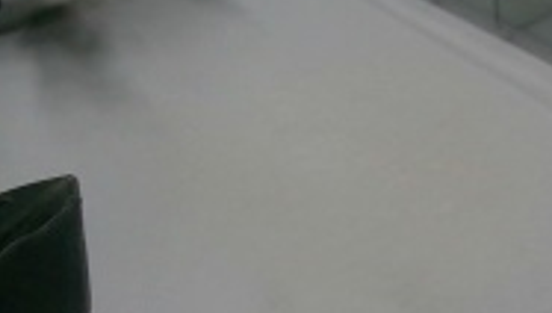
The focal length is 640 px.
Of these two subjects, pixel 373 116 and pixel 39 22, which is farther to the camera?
pixel 39 22

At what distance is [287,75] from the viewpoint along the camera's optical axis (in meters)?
0.336

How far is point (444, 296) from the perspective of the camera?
0.210 metres

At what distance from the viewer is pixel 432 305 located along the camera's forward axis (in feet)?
0.684

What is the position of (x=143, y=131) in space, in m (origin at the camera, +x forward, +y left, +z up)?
(0.326, 0.065, 0.012)

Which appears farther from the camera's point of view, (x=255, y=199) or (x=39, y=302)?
(x=255, y=199)

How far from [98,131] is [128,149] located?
0.087 feet

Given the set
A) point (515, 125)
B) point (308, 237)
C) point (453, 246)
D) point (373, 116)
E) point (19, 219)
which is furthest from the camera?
point (373, 116)

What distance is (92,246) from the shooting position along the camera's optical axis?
0.270 meters

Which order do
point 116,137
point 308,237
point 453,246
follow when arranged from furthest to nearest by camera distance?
point 116,137 → point 308,237 → point 453,246

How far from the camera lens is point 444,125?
27.7 centimetres

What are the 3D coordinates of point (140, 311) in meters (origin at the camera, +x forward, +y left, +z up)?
(0.237, 0.049, -0.057)

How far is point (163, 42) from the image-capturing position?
395 millimetres

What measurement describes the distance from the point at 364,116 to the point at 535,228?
0.327 feet

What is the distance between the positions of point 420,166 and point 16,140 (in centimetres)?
21.3

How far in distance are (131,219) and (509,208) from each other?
0.507ft

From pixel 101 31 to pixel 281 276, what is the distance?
254mm

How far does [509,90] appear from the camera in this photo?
286 mm

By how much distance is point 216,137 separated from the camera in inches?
12.15

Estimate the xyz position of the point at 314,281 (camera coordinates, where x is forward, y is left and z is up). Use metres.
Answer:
(0.229, -0.014, -0.045)

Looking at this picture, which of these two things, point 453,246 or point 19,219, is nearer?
point 19,219

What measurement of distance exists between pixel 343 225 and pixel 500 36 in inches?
5.61

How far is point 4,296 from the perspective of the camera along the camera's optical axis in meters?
0.071
